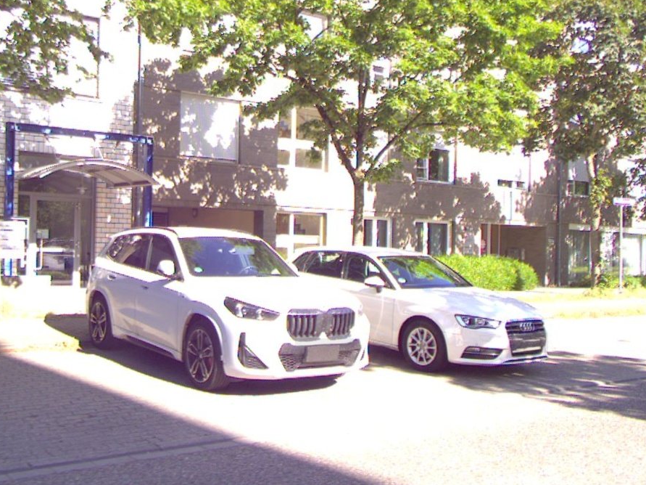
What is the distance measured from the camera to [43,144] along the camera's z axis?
16827 mm

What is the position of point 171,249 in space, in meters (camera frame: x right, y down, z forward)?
(-1.71, 0.07, 7.88)

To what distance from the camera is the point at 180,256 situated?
7.94m

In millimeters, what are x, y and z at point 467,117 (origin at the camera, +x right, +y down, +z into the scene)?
(3109, -2671, 16882)

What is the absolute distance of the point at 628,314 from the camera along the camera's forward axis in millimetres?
17056

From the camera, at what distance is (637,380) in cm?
901

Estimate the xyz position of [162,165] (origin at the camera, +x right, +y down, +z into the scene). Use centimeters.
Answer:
(-437, -202, 1902)

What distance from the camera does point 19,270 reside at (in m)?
13.4

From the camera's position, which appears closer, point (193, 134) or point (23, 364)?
point (23, 364)

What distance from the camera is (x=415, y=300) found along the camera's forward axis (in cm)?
916

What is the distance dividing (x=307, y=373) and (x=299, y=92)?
8770 millimetres

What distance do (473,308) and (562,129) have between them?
1833cm

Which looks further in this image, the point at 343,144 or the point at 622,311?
the point at 343,144

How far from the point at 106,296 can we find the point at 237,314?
2.82 meters

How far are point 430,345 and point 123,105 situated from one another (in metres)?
12.3

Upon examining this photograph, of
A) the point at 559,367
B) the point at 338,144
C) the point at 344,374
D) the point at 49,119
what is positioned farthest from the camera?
the point at 338,144

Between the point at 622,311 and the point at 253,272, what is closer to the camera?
the point at 253,272

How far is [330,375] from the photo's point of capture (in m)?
8.13

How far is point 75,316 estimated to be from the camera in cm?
1088

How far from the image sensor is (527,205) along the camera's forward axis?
30099 millimetres

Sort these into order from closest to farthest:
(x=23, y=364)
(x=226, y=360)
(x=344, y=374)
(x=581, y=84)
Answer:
1. (x=226, y=360)
2. (x=23, y=364)
3. (x=344, y=374)
4. (x=581, y=84)

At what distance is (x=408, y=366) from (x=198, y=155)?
12297 mm

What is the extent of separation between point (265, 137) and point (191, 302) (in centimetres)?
1464
